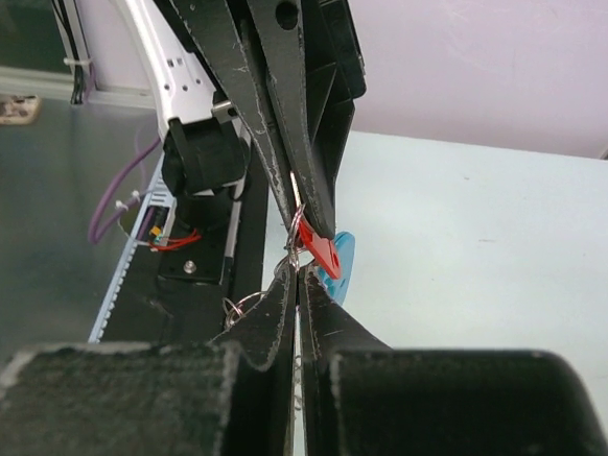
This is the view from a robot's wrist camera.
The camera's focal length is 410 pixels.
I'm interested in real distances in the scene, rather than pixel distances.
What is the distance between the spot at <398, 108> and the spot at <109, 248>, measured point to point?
Around 21.5 inches

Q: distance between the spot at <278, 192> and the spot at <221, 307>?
Around 12.4 inches

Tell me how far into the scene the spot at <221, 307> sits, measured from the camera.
Around 17.4 inches

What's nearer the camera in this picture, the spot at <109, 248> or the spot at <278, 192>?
The spot at <278, 192>

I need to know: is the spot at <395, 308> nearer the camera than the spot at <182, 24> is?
No

